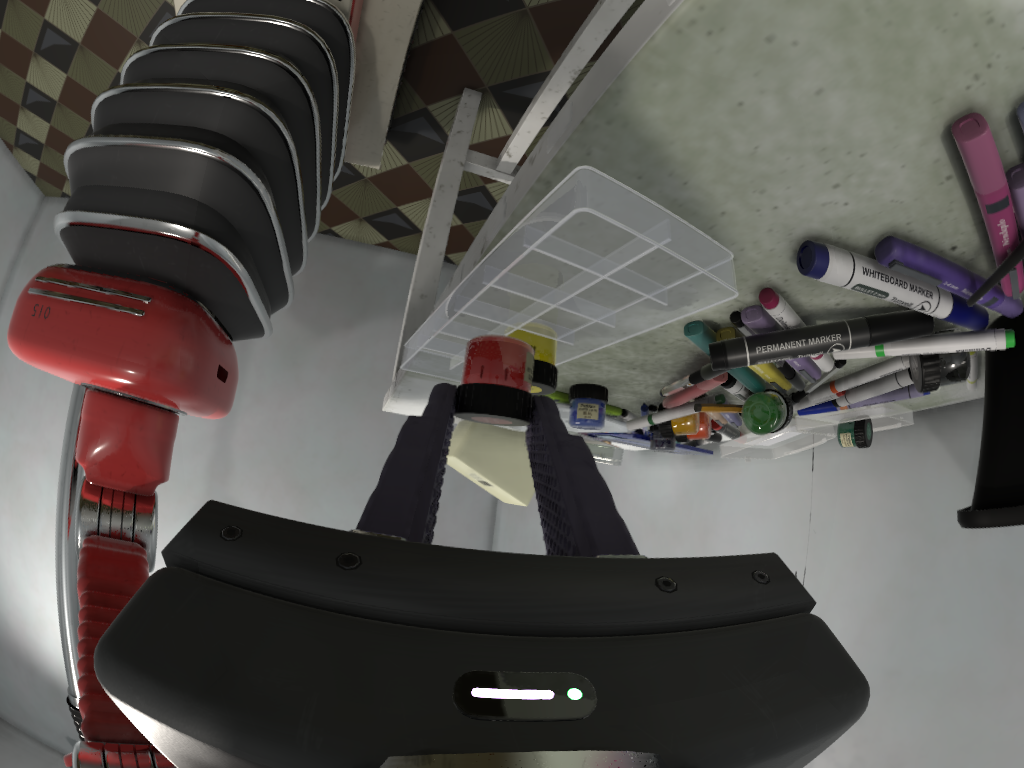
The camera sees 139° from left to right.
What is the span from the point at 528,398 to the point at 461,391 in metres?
0.03

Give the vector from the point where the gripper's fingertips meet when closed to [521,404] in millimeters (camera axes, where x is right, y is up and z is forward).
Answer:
(14, 5, -21)

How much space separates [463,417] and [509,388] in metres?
0.03

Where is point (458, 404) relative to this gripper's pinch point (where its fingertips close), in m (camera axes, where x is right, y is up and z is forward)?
(-0.014, 0.005, -0.017)

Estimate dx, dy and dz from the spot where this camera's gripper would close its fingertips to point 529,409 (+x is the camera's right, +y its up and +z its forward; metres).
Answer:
(0.018, 0.002, -0.015)

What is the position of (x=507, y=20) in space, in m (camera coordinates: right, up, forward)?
(-0.009, 0.737, 0.635)

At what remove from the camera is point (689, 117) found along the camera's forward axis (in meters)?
0.09

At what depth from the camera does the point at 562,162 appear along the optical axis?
0.12 m

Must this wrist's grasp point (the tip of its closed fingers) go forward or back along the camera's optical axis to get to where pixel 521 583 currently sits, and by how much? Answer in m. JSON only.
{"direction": "back", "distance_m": 0.140}

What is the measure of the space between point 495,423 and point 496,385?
1.18 inches

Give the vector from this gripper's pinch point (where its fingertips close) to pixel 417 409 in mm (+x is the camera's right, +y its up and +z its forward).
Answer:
(-132, -24, 415)

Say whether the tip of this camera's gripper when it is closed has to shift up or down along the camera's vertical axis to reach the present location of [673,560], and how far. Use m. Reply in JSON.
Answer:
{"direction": "down", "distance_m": 0.023}

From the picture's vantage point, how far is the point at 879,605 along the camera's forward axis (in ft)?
1.05

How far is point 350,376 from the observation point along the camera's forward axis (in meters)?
1.46

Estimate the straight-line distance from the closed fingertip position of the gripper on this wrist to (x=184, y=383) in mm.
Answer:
407

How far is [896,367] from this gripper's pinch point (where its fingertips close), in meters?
0.28

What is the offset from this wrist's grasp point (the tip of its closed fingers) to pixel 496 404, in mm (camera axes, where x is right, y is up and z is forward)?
(3, 5, -26)

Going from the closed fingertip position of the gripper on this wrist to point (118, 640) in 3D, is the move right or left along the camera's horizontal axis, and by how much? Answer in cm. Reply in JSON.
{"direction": "left", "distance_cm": 4.5}

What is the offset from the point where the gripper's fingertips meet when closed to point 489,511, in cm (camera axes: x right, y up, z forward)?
(-7.6, -47.0, 134.7)

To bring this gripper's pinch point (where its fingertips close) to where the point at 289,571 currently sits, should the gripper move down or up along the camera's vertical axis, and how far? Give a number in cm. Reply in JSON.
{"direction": "down", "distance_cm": 1.7}
